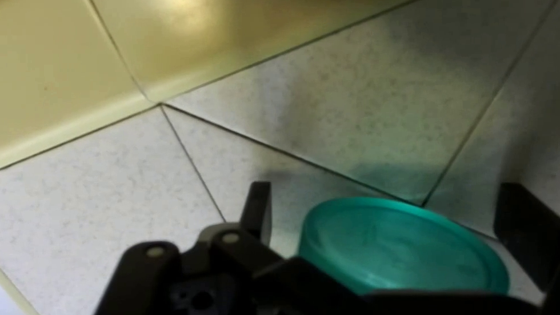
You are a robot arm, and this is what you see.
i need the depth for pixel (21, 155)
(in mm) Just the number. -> 167
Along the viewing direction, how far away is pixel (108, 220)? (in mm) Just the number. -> 181
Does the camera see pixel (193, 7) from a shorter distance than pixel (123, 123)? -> yes
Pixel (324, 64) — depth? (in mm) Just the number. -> 144
